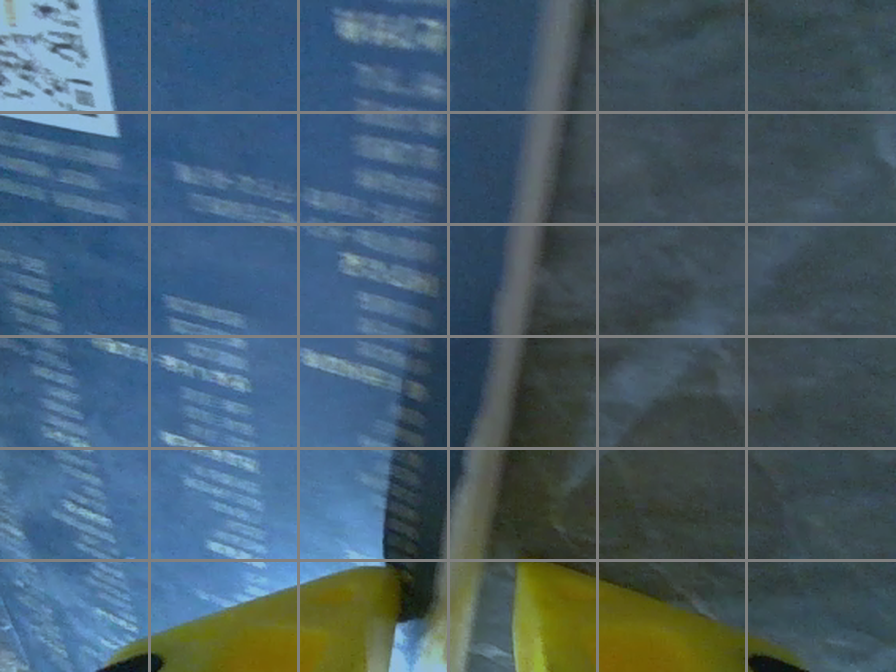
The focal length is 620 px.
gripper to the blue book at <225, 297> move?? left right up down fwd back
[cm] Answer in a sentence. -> I'd say 3.3 cm left, 4.1 cm up and 1.6 cm forward.
